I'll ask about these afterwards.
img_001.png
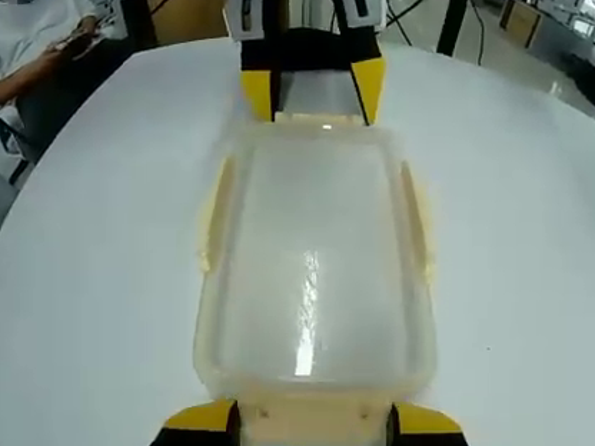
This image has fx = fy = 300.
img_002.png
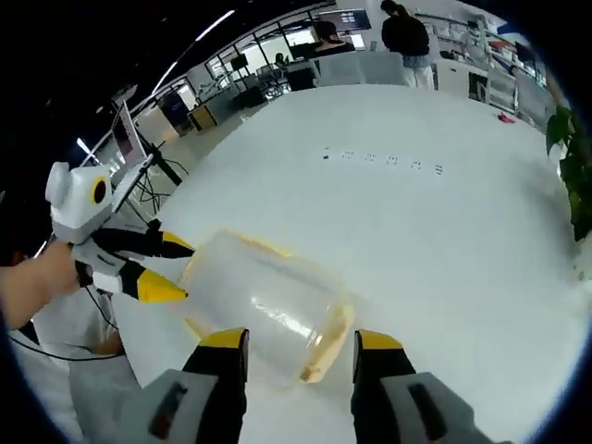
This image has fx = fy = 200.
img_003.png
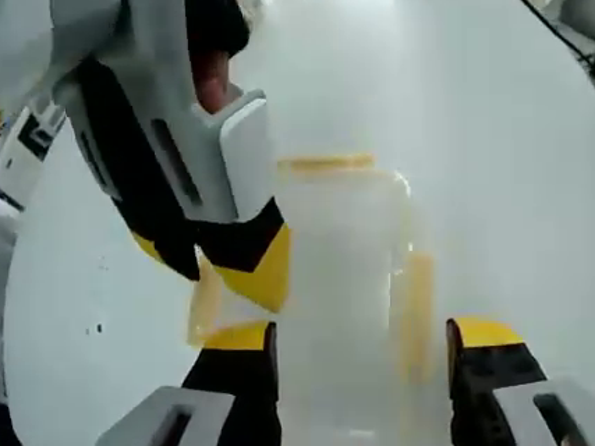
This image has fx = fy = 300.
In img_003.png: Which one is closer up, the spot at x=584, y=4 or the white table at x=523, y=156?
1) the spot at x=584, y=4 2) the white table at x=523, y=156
2
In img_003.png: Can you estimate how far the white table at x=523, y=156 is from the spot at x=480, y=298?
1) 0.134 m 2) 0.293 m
1
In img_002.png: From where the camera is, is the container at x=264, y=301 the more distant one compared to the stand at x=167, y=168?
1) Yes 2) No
2
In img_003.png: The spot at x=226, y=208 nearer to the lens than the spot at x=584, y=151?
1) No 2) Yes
2
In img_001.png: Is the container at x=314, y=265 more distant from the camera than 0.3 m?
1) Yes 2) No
2
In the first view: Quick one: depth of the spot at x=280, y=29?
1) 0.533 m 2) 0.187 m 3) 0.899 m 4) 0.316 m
2
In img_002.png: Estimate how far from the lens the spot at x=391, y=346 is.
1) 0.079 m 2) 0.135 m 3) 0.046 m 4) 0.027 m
1
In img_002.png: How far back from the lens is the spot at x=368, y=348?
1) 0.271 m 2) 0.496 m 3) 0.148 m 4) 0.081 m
4
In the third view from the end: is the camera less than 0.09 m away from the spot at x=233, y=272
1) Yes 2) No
2
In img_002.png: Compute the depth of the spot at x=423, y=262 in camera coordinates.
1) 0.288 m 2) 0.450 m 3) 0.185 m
3
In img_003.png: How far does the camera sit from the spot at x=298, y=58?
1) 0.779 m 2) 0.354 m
2
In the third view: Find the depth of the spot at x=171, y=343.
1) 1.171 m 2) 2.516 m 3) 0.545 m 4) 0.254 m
4
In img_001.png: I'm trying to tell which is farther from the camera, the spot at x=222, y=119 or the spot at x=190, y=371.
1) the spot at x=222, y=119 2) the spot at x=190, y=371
1
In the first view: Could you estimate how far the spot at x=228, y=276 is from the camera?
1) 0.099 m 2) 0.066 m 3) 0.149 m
3
